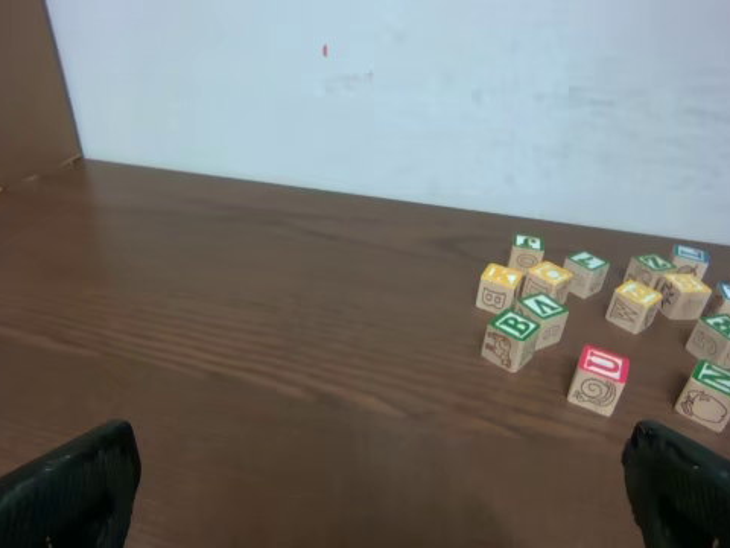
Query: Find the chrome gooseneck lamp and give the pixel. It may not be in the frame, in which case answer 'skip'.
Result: skip
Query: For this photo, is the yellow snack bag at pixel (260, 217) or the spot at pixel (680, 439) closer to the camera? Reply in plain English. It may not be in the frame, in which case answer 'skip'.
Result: skip
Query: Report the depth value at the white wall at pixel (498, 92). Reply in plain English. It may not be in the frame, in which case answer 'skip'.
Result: Relative to the camera, the white wall at pixel (498, 92) sits at a depth of 54.3 centimeters.
